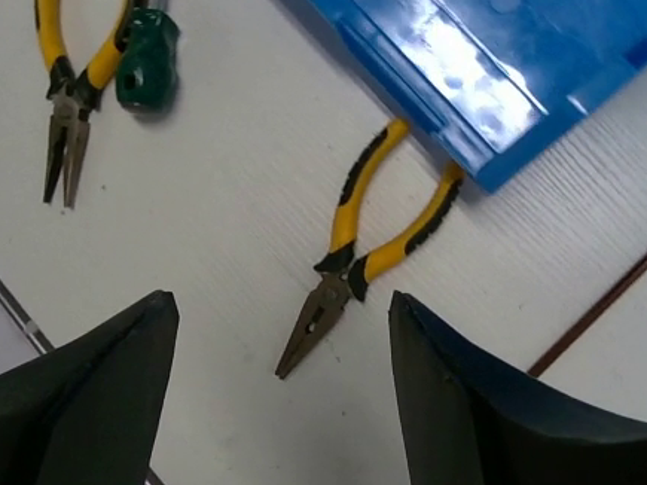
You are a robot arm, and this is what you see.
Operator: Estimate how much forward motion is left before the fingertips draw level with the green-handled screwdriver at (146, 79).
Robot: Approx. 20.1 centimeters.
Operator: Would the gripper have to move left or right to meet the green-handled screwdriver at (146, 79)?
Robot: The answer is left.
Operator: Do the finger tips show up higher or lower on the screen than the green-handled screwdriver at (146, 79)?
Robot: In the picture, the finger tips appear lower than the green-handled screwdriver at (146, 79).
